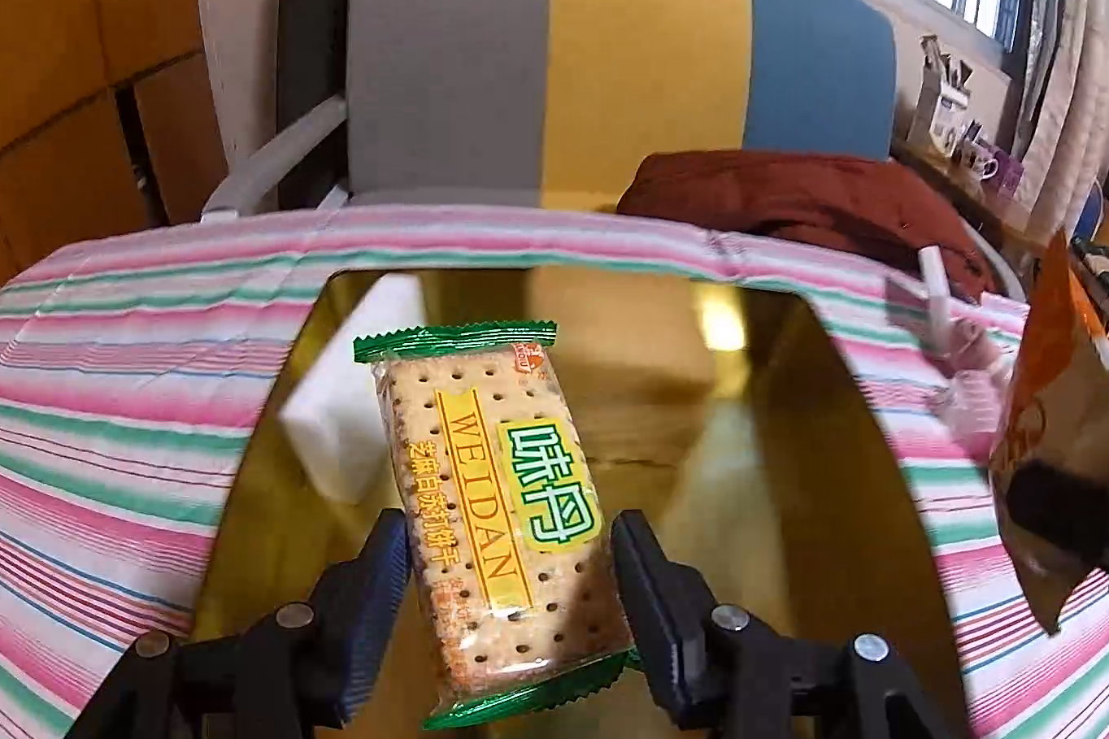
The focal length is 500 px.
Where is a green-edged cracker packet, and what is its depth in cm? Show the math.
Position in the image: (497, 511)
Endpoints: (409, 532), (598, 494)
Size in the image = √((598 − 409)² + (532 − 494)²) = 193 px
Real size ≈ 4.7 cm
Distance = focal length × real size / size in the image = 500 × 4.7 / 193 = 12.2 cm
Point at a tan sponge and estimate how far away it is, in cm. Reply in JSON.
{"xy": [652, 348], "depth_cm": 18.4}
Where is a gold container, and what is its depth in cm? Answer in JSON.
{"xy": [830, 470], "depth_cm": 21.8}
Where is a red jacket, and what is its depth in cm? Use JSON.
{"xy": [806, 202], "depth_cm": 42.2}
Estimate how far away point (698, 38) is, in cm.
69.5
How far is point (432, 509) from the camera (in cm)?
11.3
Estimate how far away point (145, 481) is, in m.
0.224
